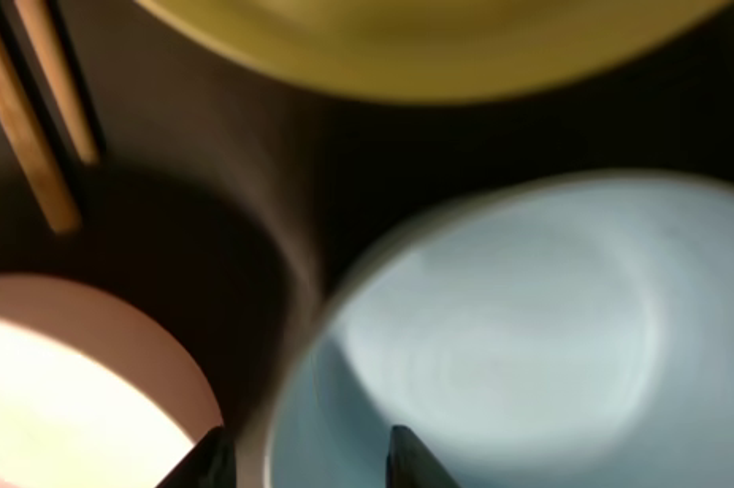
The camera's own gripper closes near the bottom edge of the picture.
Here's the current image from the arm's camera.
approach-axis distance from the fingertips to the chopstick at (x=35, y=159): 0.052 meters
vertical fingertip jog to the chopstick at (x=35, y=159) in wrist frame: up by 0.047 meters
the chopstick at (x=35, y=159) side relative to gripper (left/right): left
